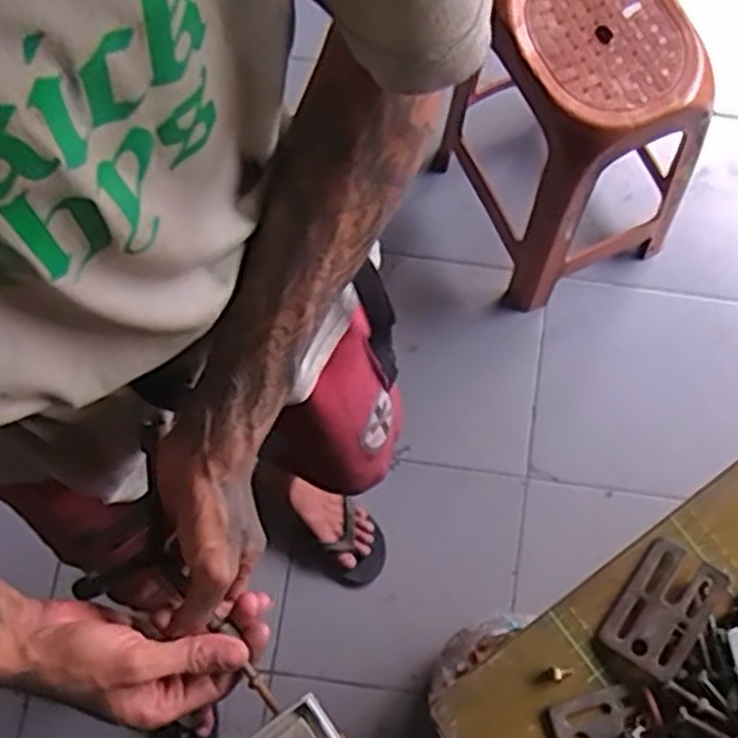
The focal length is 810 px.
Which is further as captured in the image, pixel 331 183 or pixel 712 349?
pixel 712 349

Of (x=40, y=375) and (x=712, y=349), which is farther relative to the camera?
(x=712, y=349)

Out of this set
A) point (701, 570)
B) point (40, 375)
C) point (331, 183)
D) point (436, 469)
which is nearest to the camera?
point (40, 375)

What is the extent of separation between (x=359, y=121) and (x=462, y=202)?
105.5cm

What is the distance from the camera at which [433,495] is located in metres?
1.398

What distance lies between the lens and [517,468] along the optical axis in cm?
141.1

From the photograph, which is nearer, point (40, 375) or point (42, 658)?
point (40, 375)

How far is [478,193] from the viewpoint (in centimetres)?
144.3

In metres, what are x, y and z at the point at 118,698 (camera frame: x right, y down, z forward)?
(-0.143, 0.189, 0.458)

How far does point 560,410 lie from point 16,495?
0.978 meters

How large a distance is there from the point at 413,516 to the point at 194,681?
0.912 metres

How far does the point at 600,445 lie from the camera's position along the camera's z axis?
1421 millimetres

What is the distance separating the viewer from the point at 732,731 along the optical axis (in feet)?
1.467

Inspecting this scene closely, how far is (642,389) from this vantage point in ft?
4.788

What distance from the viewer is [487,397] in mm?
1449

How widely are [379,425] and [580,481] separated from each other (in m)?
0.738

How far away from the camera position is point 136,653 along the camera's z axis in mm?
456

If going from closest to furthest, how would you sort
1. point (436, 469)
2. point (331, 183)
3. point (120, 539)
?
point (331, 183) < point (120, 539) < point (436, 469)

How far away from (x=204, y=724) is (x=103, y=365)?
1.017 metres

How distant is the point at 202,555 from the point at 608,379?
3.746 ft

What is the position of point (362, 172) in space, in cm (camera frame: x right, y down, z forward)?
(-0.2, -10.3, 44.2)

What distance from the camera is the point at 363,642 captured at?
1.319m

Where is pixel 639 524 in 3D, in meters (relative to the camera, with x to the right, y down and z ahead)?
(0.474, 0.274, 1.370)
